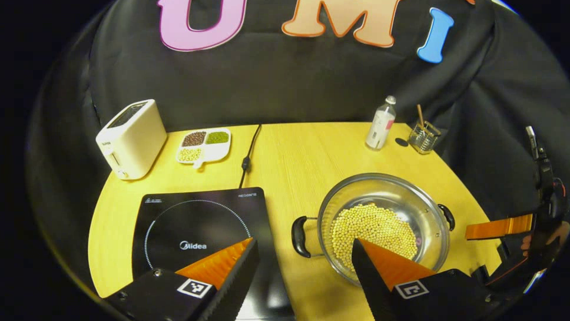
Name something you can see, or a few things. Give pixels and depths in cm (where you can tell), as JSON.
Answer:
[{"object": "white toaster", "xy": [131, 136]}, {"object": "glass holder", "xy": [422, 135]}, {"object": "black induction cooktop", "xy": [200, 237], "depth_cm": 25.6}, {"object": "clear bottle", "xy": [380, 123]}, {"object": "steel pot", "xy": [384, 225], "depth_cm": 31.6}, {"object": "yellow table", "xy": [294, 159], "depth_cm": 48.4}]

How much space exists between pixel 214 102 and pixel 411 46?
2.165 feet

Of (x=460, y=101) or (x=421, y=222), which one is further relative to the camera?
(x=460, y=101)

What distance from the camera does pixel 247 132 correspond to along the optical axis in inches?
22.60

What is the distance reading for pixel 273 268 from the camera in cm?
22.8

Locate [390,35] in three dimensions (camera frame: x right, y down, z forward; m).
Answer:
(0.292, -0.425, 0.371)

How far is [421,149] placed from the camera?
526 millimetres

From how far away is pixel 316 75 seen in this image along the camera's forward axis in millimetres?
492

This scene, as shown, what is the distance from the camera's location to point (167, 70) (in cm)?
41.4

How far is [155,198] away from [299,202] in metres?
0.30

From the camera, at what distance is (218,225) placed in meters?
0.28

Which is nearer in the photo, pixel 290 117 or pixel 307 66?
pixel 307 66

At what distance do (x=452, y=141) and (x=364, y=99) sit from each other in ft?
1.78

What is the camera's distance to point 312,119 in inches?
24.33

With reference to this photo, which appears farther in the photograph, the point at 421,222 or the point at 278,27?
the point at 278,27

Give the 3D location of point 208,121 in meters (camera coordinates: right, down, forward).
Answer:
(-0.252, -0.142, 0.565)

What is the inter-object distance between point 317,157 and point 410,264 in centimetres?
42.1

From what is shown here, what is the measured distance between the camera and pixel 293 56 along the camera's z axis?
1.446ft
